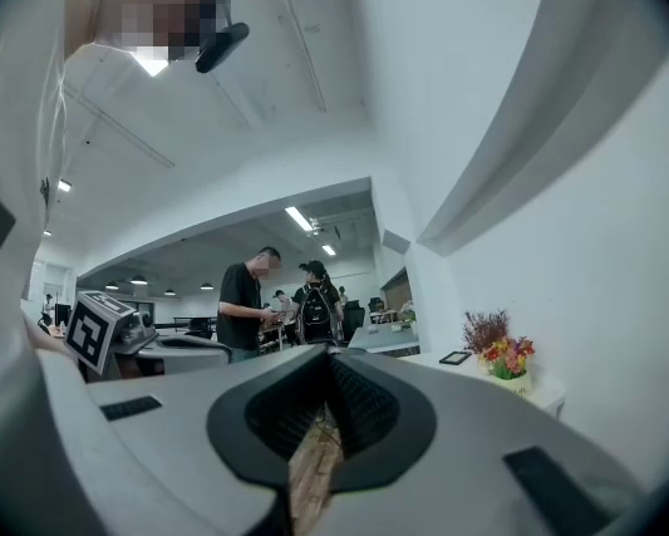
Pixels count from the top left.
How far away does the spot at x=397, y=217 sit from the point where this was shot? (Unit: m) 1.26 m
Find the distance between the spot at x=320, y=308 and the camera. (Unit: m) 1.63 m
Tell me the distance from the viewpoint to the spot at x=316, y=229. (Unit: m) 3.95 m
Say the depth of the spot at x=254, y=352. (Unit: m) 1.39 m
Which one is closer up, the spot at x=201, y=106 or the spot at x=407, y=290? The spot at x=201, y=106
